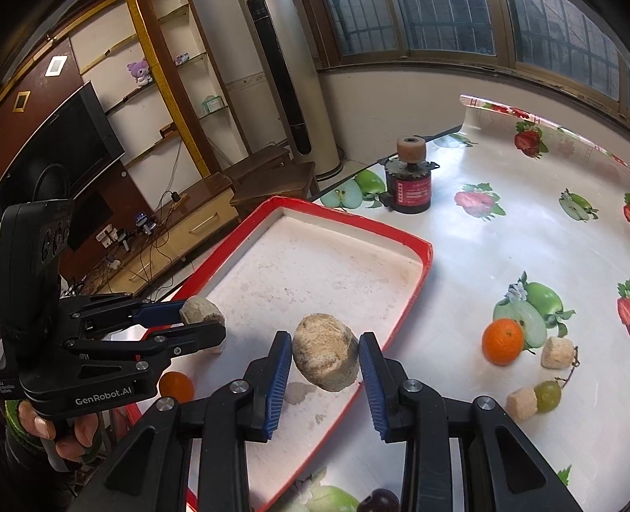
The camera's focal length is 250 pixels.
- depth of pixel (x=304, y=79)
Report lengths in cm. A rough figure will do. Tell me briefly.
- It's 148 cm away.
- depth of pixel (x=319, y=155)
Report lengths in cm. A rough figure will do. Tell me briefly.
- It's 189 cm away.
- depth of pixel (x=233, y=161)
Report lengths in cm. A rough figure will do. Tell me briefly.
- It's 194 cm away.
- depth of pixel (x=131, y=142)
Report lengths in cm. A rough figure will do. Tell me briefly.
- It's 137 cm away.
